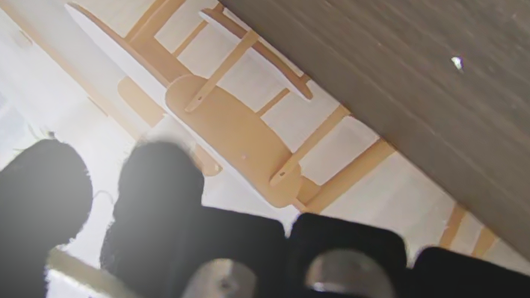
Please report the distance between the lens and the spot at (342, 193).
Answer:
Roughly 38.0cm
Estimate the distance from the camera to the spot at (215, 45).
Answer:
Roughly 40.3cm
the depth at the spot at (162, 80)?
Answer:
Roughly 39.7cm
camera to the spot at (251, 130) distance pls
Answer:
Roughly 38.9cm
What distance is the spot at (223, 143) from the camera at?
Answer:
Roughly 38.7cm
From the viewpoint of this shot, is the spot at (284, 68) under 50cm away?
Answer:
Yes
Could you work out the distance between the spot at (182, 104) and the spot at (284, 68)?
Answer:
Roughly 10.4cm
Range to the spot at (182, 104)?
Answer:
Roughly 39.3cm
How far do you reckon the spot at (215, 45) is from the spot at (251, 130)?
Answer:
Roughly 9.4cm
